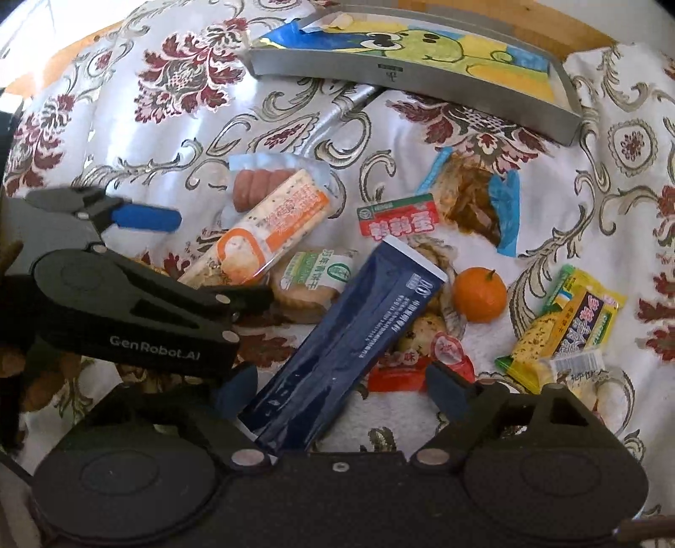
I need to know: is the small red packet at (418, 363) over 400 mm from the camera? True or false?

false

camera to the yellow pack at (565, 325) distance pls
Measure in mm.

161 mm

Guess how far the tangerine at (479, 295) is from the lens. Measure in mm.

177 mm

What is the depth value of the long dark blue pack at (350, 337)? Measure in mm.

158 mm

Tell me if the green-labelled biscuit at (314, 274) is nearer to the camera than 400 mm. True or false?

true

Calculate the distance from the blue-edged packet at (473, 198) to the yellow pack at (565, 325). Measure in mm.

115 mm

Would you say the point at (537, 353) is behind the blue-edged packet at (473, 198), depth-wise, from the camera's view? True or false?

false

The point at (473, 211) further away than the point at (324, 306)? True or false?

true

